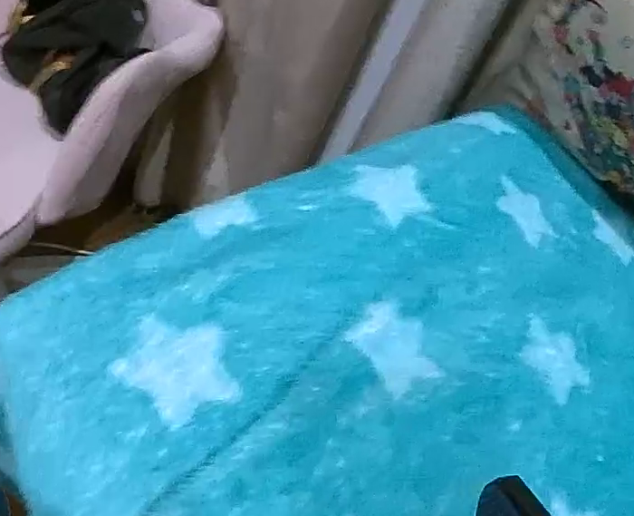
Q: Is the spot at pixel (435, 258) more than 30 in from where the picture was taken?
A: no
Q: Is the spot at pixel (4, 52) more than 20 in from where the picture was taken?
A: yes
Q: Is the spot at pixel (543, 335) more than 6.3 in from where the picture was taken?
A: yes
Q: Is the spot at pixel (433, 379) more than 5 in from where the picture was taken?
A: yes
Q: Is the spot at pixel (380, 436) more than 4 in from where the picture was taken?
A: yes
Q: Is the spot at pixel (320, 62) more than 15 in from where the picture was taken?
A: yes
